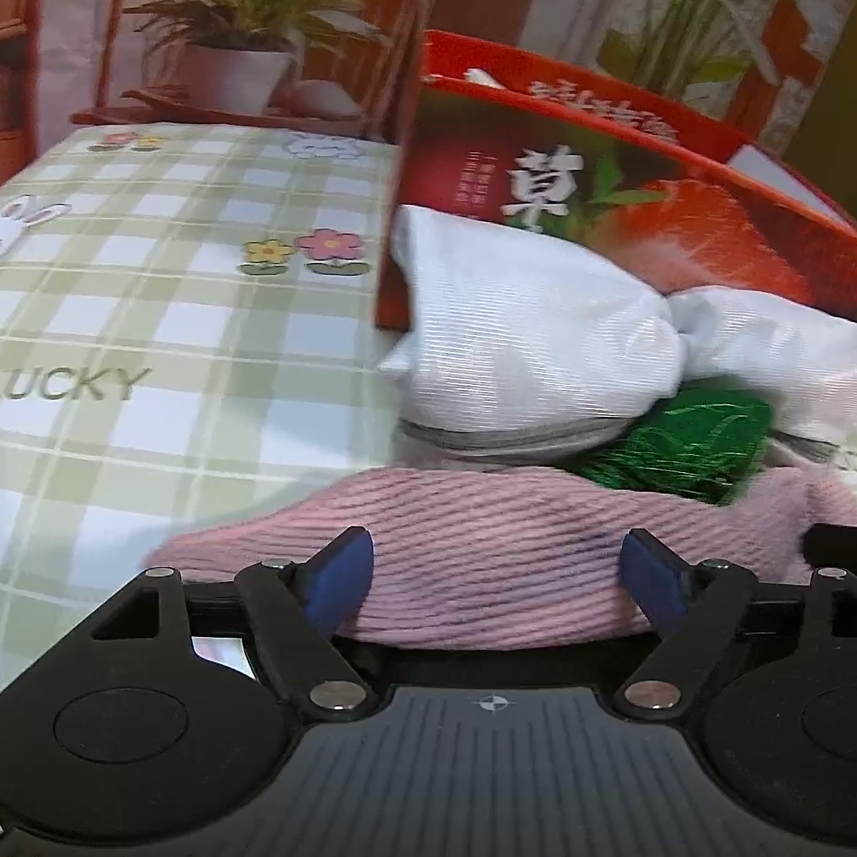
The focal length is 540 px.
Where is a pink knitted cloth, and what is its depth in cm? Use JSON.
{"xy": [505, 543], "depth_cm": 13.9}
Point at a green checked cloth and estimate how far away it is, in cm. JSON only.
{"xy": [111, 329], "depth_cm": 20.1}
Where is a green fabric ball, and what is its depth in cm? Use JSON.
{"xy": [691, 450], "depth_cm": 18.9}
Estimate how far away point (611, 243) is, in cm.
23.1
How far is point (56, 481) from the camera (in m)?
0.144
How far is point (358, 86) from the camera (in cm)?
51.5
